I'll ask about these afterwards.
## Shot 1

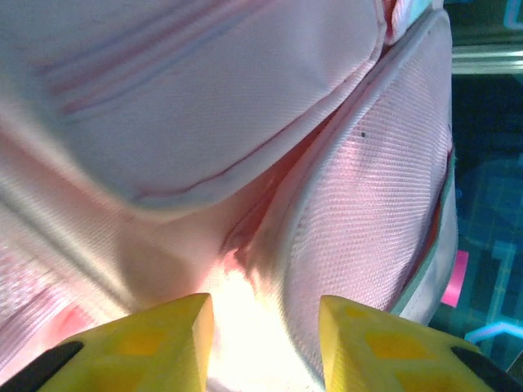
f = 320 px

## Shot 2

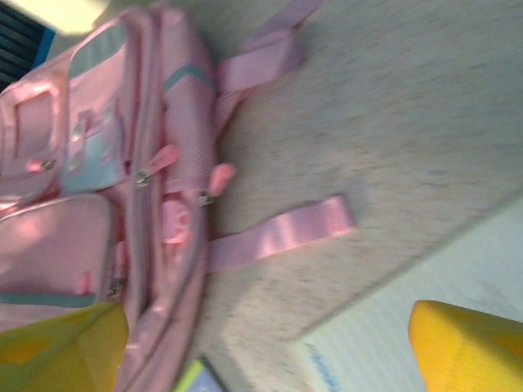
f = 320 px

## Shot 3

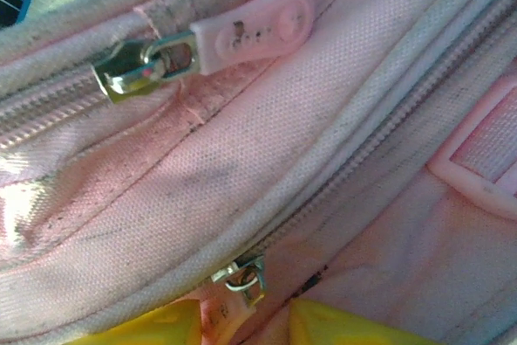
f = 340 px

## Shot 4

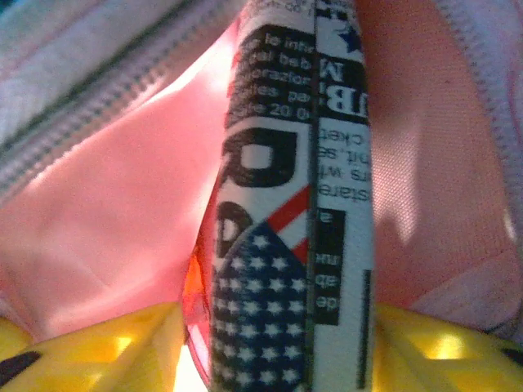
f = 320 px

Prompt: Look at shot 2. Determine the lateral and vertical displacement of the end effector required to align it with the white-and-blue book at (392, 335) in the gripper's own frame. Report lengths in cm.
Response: right 7.5 cm, down 8.4 cm

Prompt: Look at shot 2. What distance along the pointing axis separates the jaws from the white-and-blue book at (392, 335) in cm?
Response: 6.6 cm

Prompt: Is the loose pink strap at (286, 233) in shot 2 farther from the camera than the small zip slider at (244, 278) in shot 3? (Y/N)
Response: Y

